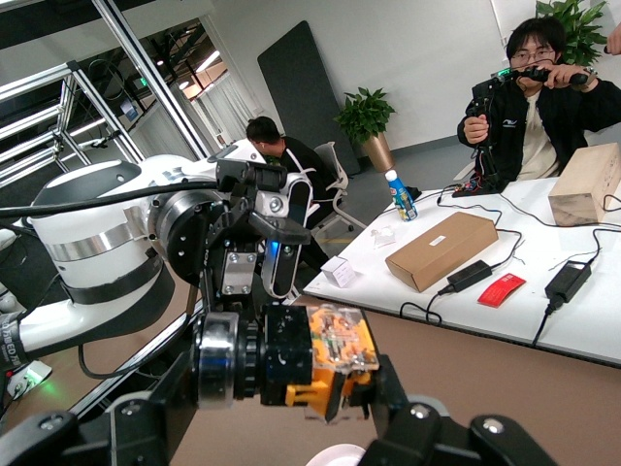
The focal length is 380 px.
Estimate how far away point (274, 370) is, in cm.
13.2
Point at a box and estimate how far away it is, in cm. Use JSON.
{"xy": [460, 237], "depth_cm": 106.7}
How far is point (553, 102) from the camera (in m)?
1.40
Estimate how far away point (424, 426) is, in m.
0.10
